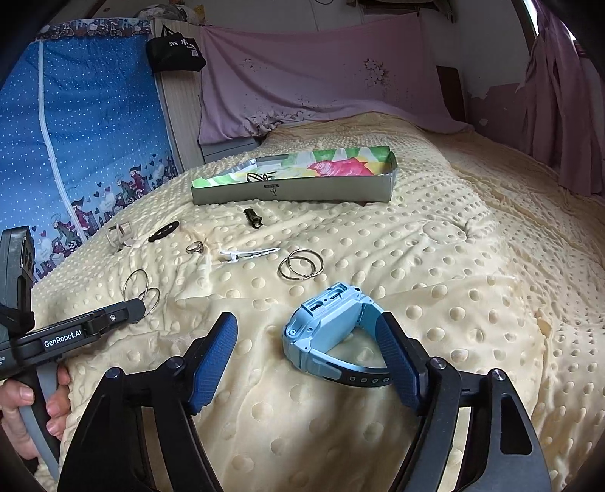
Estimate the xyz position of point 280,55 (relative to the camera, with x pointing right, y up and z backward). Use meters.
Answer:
(-0.180, 1.483, -1.244)

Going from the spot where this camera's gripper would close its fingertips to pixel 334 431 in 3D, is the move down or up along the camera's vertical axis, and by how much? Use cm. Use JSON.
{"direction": "down", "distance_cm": 5.0}

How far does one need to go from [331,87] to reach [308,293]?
1.650 m

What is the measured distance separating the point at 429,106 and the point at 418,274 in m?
1.657

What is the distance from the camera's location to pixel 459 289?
0.439 ft

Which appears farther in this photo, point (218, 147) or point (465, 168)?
point (218, 147)

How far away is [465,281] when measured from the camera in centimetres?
13.6

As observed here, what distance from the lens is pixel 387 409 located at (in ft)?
0.311

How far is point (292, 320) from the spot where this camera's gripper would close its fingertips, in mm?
16

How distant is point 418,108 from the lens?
1.218m

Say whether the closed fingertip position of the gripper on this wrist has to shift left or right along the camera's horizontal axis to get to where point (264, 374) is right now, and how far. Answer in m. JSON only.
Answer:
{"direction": "left", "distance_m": 0.022}

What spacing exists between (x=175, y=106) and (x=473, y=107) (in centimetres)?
204.3

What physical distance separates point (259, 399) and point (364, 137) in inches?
35.99

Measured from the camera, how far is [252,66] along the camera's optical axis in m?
1.290

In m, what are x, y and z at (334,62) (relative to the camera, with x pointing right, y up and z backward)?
(0.212, 1.368, -1.223)

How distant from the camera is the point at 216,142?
4.424ft

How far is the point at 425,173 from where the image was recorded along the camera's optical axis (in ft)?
1.181

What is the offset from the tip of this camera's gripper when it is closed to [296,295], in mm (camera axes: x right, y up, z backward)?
(-7, 8, -38)

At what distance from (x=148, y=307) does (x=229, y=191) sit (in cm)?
23.0

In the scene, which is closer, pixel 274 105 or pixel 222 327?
pixel 222 327

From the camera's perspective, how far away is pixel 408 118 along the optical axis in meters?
1.048

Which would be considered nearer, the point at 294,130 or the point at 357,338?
the point at 357,338

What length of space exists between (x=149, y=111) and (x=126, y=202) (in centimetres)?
54.6

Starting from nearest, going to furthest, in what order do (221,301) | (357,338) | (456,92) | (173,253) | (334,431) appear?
(334,431)
(357,338)
(221,301)
(173,253)
(456,92)

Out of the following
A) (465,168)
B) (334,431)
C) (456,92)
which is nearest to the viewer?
(334,431)

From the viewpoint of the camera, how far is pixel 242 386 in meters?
0.104

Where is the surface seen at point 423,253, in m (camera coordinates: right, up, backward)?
(0.100, 0.001, -0.178)
